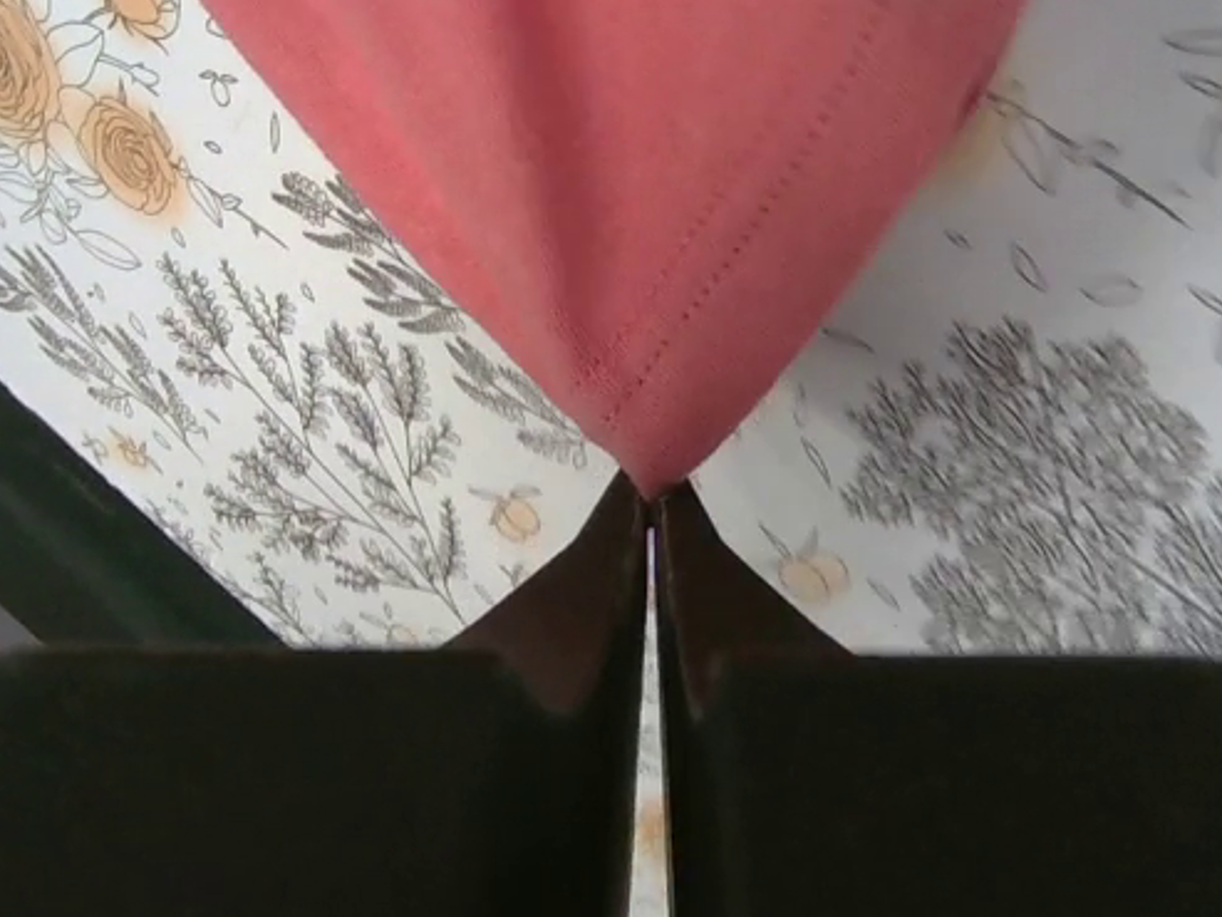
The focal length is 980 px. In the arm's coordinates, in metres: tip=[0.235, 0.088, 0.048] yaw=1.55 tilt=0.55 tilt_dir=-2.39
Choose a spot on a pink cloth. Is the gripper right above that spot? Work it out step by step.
Pink cloth: pixel (635, 26)
Where the gripper would land: (732, 376)
Offset right in the picture ≈ -0.015 m
Offset up in the picture ≈ 0.062 m
Picture right, in the arm's axes = (cos(yaw), sin(yaw)) = (cos(1.55), sin(1.55)) = (0.021, 1.000)
Picture up, in the arm's axes = (-sin(yaw), cos(yaw)) = (-1.000, 0.021)
Move = offset right × picture right + offset up × picture up = -0.015 × (0.021, 1.000) + 0.062 × (-1.000, 0.021) = (-0.062, -0.014) m
Target = tip + move = (0.235, 0.088) + (-0.062, -0.014) = (0.173, 0.074) m
Length of the move = √((-0.062)² + (-0.014)²) = 0.064 m
Lined up (within 0.02 m)? 0.064 ≥ 0.02, so no
